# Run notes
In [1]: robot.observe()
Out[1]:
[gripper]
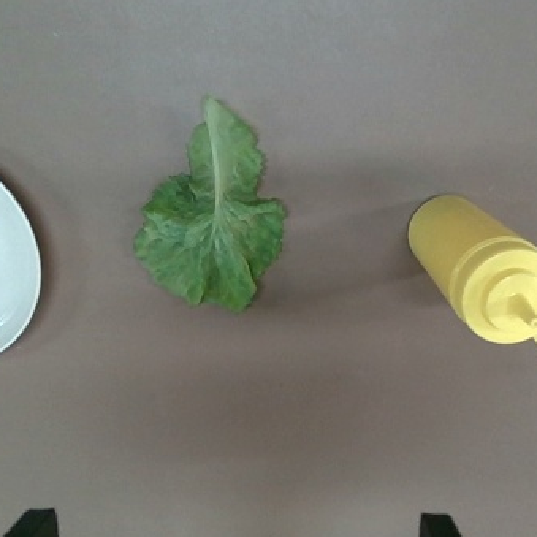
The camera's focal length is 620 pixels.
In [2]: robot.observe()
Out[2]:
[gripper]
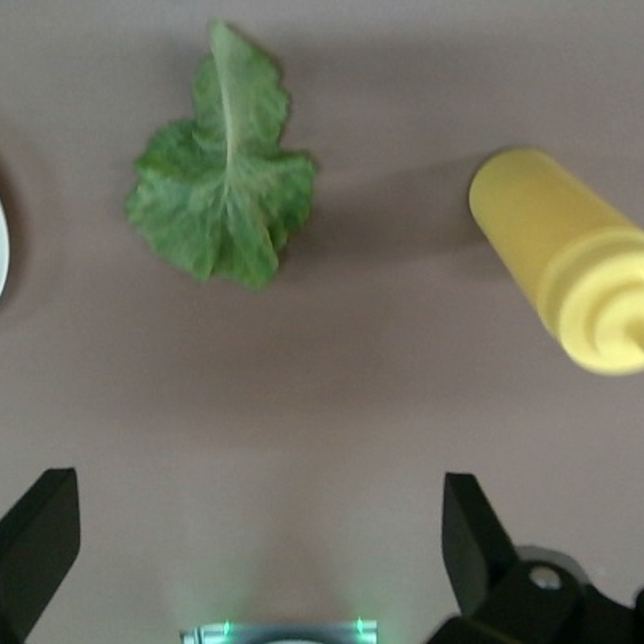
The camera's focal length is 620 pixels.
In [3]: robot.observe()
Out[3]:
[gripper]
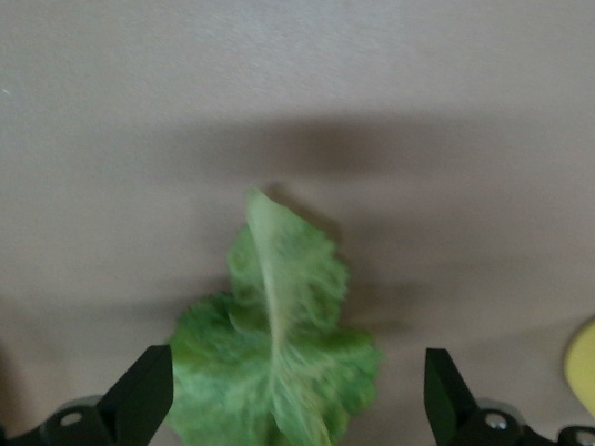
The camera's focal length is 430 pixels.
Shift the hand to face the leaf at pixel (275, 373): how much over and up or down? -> 17 mm to the left and 34 mm down
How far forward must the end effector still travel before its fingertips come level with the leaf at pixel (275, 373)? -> about 53 mm
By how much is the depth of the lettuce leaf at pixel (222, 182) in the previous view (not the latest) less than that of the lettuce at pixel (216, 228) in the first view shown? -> 105 mm
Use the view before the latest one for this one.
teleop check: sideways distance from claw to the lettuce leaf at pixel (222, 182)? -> 42 mm to the left
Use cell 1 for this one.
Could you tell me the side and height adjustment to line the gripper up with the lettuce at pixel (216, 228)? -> 43 mm to the left and 82 mm up
